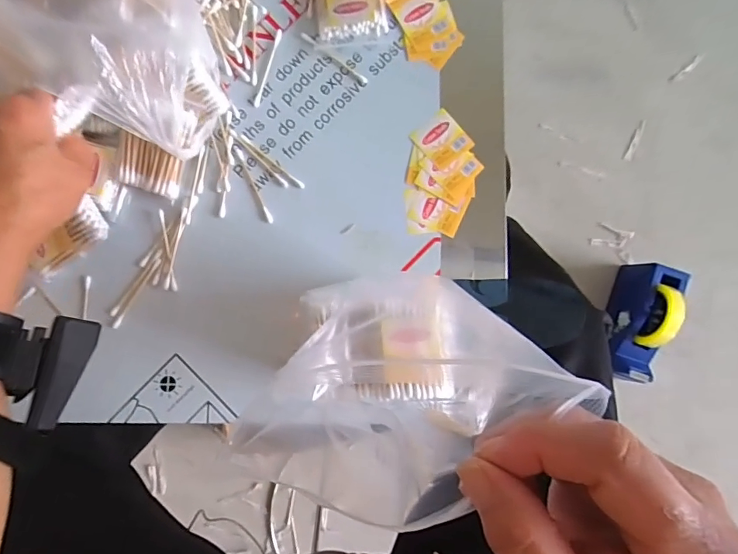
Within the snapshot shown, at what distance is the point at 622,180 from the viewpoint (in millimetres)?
901

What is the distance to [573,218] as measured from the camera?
88.0 centimetres

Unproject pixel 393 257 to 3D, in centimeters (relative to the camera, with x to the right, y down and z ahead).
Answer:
(2.0, -1.7, 39.3)

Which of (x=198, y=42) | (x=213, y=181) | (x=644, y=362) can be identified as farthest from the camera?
(x=644, y=362)

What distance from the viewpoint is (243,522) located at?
81.0cm

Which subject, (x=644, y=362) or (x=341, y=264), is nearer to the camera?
(x=341, y=264)

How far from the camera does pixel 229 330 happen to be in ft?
1.258

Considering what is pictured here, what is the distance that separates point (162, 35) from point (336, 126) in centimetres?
15.2

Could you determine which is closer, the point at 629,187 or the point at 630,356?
the point at 630,356

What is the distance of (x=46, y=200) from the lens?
261 mm

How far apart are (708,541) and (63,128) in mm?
392

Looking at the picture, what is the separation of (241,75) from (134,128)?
0.118m

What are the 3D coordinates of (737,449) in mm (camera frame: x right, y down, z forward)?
(633, 298, 824)

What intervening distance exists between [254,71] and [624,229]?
763mm

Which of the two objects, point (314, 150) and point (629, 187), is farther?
point (629, 187)

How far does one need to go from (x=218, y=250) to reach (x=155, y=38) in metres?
0.166

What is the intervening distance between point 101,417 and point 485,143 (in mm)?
410

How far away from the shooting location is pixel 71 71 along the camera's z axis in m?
0.353

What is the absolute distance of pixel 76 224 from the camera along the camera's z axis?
0.348 meters

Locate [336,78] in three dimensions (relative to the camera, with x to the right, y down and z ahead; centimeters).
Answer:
(-3.1, -17.7, 40.0)

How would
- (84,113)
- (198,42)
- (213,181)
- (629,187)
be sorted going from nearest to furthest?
(84,113), (198,42), (213,181), (629,187)

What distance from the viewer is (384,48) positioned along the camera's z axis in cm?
40.3

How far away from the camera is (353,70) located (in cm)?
40.1
